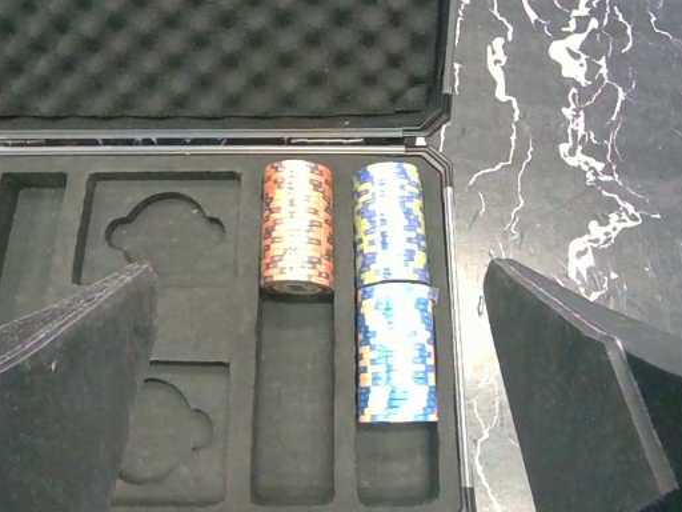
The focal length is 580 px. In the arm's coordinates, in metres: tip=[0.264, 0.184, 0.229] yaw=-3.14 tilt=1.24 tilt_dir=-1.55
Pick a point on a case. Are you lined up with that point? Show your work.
Case: at (143, 32)
Spot straight below the gripper: (337, 347)
Offset right in the picture ~ -0.109 m
Offset up in the picture ~ 0.173 m
Picture right, in the arm's axes = (cos(yaw), sin(yaw)) = (cos(-3.14), sin(-3.14)) = (-1.000, -0.002)
Picture up, in the arm's axes = (-sin(yaw), cos(yaw)) = (0.002, -1.000)
Move = offset right * picture right + offset up * picture up = -0.109 * (-1.000, -0.002) + 0.173 * (0.002, -1.000) = (0.109, -0.173) m
Target = tip + move = (0.264, 0.184) + (0.109, -0.173) = (0.373, 0.011) m
Length of the move = sqrt(0.109**2 + (-0.173)**2) = 0.204 m
Lined up (within 0.02 m)? 0.204 >= 0.02, so no
